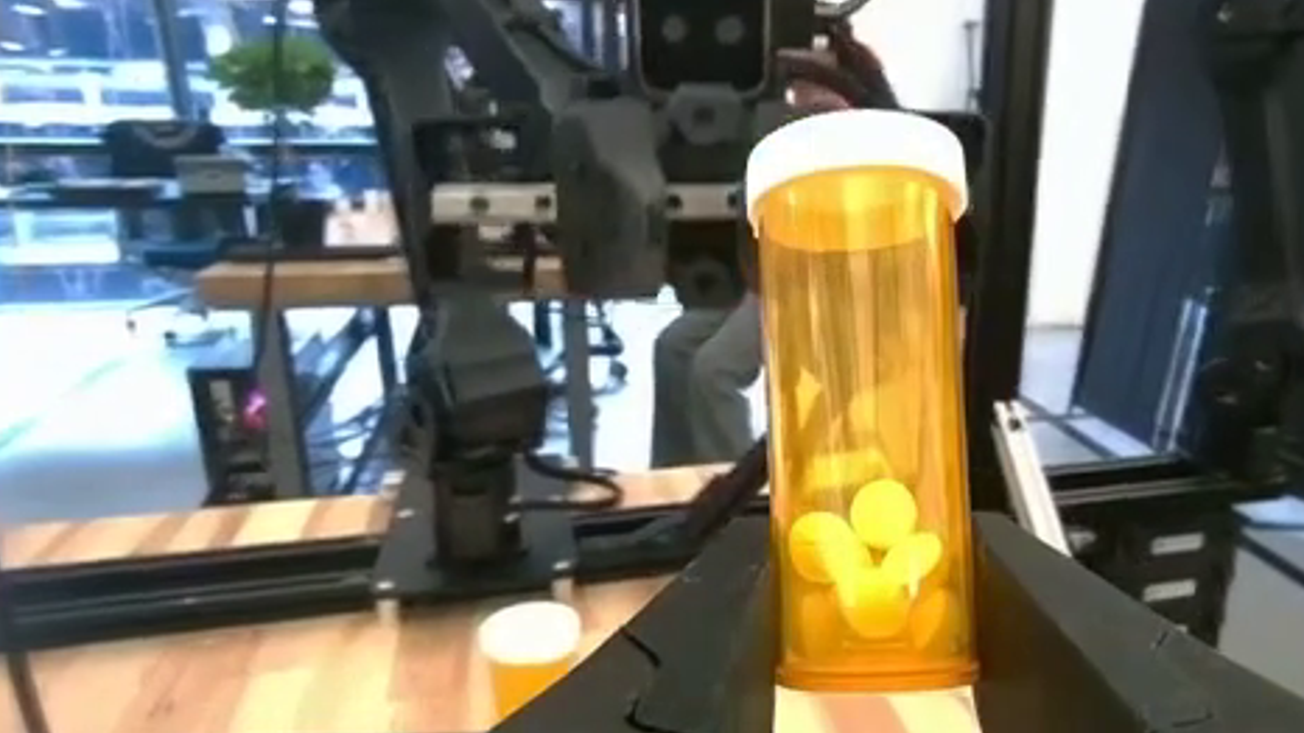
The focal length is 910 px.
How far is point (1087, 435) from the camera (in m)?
3.356
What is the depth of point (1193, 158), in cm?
290.0
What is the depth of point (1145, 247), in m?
3.139
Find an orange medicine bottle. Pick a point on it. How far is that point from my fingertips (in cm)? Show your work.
Where the fingertips would meet: at (863, 561), depth ≈ 11.0 cm
Orange medicine bottle: at (854, 172), depth ≈ 9.7 cm
Ahead = object depth − fingertip depth = 9.7 − 11.0 = -1.3 cm
Right of the fingertips ≈ -0.2 cm
Down from the fingertips ≈ -4.4 cm
Straight-line distance = √(ahead² + right² + down²) = √((-1.3)² + (-0.2)² + (-4.4)²) = 4.6 cm
